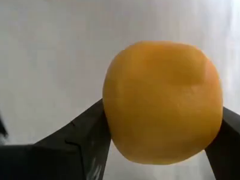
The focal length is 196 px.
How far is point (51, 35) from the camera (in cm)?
23.2
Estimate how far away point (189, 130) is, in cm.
7.0
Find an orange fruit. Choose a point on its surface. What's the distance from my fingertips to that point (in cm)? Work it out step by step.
Where the fingertips would meet: at (154, 105), depth ≈ 10.9 cm
Orange fruit: at (163, 102), depth ≈ 7.0 cm
Forward = object depth - fingertip depth = 7.0 - 10.9 = -3.9 cm
Right of the fingertips ≈ -0.1 cm
Down from the fingertips ≈ -0.8 cm
Straight-line distance = √(forward² + right² + down²) = √((-3.9)² + (-0.1)² + (-0.8)²) = 4.0 cm
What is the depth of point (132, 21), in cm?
20.6
